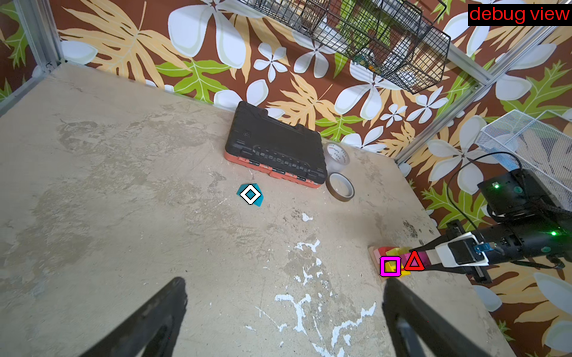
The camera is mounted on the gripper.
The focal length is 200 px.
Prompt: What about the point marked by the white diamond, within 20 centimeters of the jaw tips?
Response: no

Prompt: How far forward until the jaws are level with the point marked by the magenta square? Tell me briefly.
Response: 24.9 centimeters along the approach axis.

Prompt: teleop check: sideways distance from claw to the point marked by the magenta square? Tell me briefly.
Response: Probably 23.9 centimeters to the right.

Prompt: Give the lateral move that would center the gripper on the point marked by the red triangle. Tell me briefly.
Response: It's 26.5 centimeters to the right.

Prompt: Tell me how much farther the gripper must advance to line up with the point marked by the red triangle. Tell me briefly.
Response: 22.6 centimeters ahead.

